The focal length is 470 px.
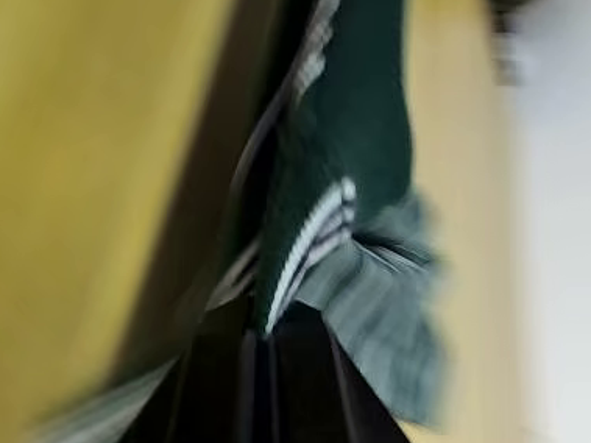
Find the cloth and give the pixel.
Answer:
[354,158]

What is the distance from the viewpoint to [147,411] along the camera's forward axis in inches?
2.47

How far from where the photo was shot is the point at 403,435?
63mm

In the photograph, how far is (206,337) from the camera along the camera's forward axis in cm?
7.2

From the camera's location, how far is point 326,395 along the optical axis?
6.4 cm
